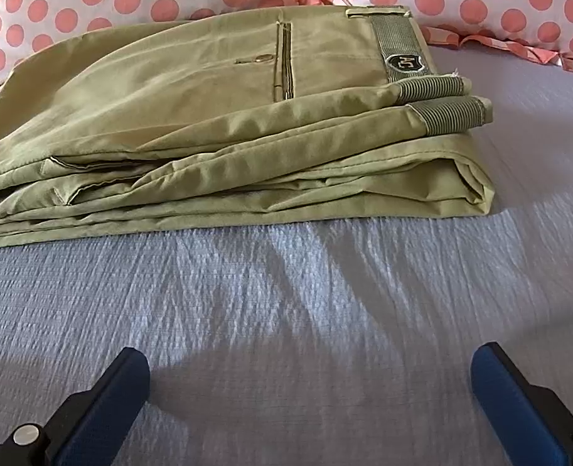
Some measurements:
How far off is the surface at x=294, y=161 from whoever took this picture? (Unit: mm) 148
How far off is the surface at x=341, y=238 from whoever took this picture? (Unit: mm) 147
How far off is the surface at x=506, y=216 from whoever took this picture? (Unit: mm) 151
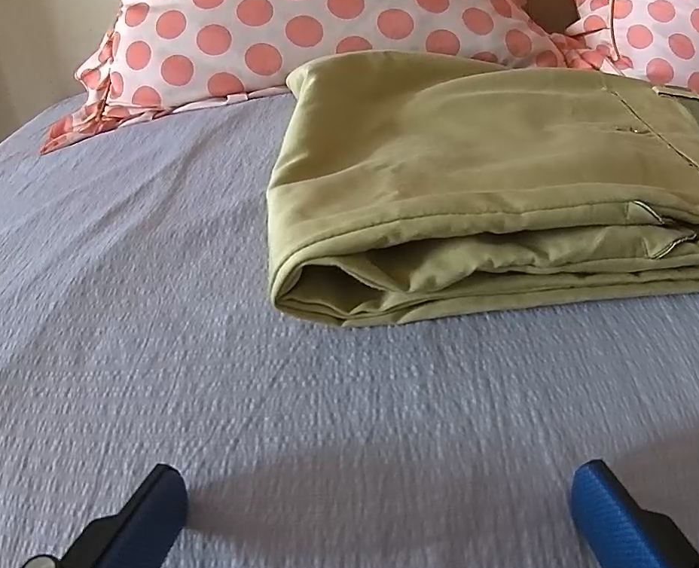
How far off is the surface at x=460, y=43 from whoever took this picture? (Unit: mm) 337
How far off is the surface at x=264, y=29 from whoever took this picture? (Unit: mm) 321
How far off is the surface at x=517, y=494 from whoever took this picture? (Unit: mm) 103
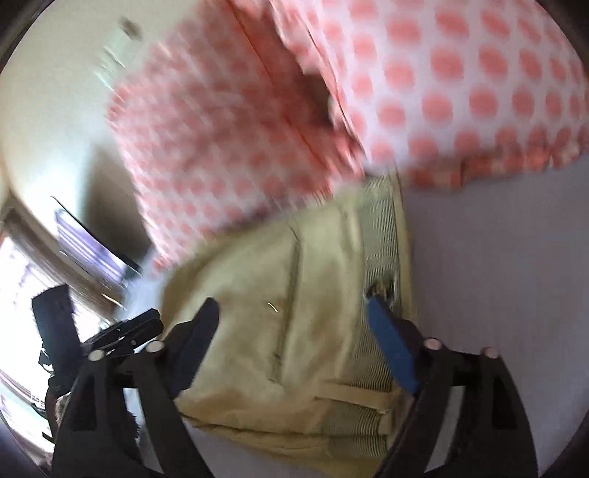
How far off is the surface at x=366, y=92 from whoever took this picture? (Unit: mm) 169
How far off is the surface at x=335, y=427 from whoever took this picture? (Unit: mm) 92
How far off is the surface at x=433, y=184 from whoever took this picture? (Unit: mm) 182
